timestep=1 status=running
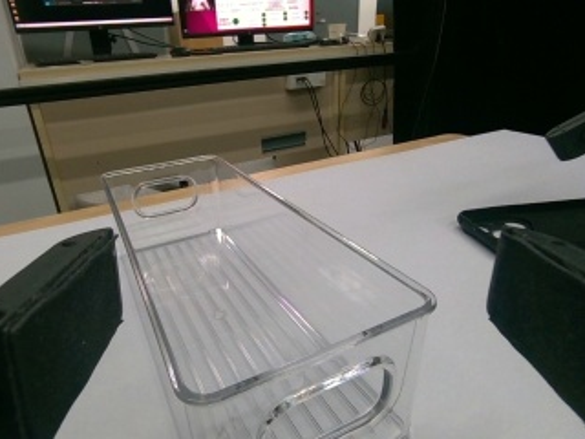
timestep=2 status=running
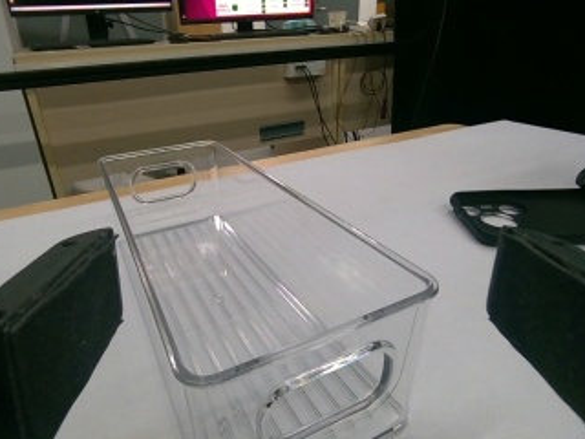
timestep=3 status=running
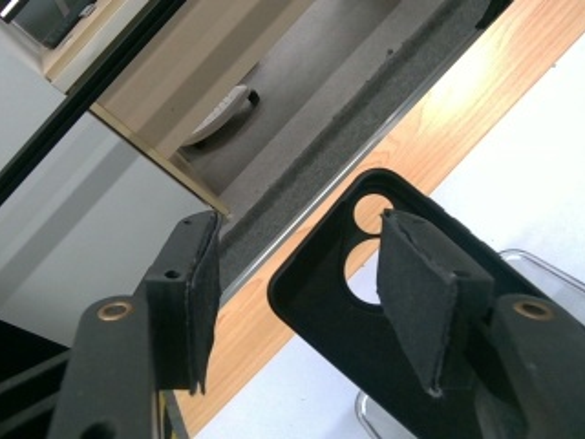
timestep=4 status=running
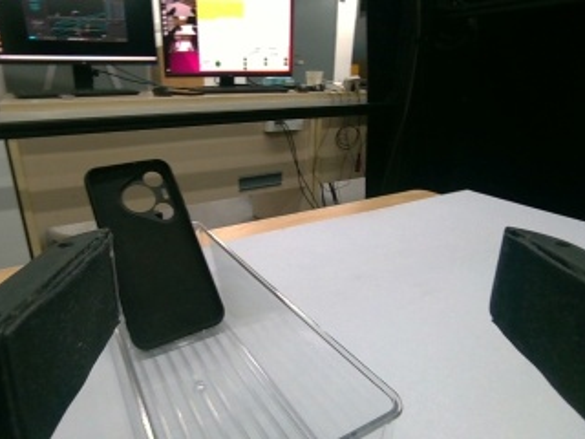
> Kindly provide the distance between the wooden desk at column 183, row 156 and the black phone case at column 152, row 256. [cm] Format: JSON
{"value_cm": 124.9}
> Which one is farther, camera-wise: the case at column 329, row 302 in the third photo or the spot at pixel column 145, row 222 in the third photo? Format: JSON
{"value": "spot at pixel column 145, row 222 in the third photo"}
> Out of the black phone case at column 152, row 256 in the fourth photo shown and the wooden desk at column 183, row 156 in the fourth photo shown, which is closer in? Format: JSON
{"value": "black phone case"}
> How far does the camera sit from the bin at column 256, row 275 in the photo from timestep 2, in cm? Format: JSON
{"value_cm": 28.6}
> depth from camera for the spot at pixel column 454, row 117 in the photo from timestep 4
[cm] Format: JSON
{"value_cm": 142.5}
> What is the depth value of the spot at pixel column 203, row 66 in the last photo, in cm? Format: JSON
{"value_cm": 178.7}
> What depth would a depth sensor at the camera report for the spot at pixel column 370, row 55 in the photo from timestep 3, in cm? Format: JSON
{"value_cm": 152.4}
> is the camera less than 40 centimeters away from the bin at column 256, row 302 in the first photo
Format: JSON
{"value": true}
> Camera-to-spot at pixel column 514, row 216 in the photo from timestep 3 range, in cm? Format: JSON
{"value_cm": 26.2}
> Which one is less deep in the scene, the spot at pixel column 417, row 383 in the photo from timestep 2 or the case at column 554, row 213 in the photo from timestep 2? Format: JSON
{"value": "spot at pixel column 417, row 383 in the photo from timestep 2"}
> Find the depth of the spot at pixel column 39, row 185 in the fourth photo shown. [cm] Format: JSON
{"value_cm": 126.1}
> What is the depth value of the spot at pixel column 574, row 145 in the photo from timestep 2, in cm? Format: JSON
{"value_cm": 55.9}
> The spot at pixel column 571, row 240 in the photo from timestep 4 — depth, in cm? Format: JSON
{"value_cm": 53.7}
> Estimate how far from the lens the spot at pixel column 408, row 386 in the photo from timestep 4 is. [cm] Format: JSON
{"value_cm": 28.1}
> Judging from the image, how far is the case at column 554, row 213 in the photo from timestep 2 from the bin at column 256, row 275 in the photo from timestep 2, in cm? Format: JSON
{"value_cm": 27.4}
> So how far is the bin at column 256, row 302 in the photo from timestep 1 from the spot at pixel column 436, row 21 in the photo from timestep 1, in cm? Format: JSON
{"value_cm": 144.3}
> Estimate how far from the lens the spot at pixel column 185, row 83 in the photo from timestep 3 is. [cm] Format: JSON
{"value_cm": 119.0}
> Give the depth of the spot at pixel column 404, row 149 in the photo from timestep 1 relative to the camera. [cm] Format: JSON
{"value_cm": 68.9}
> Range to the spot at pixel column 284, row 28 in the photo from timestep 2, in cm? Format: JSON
{"value_cm": 184.6}
